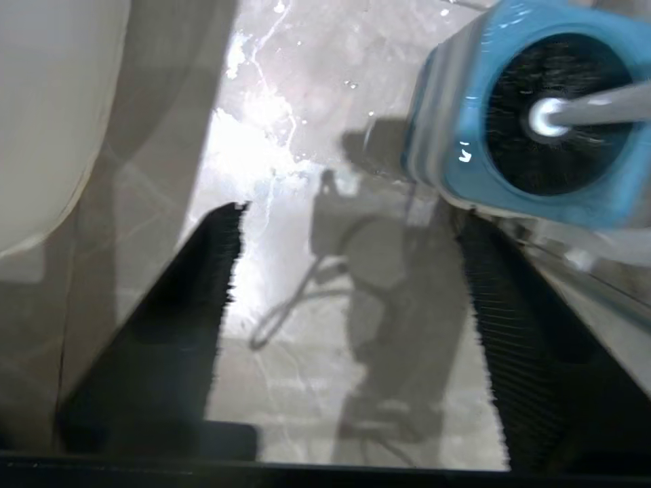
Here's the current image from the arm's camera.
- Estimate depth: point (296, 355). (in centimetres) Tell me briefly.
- That's 42.5 cm.
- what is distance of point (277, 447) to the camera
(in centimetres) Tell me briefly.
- Somewhere near 44.6 cm.
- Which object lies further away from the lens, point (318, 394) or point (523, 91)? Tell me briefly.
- Point (318, 394) is further.
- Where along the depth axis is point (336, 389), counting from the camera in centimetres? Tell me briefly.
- Roughly 43.5 cm.
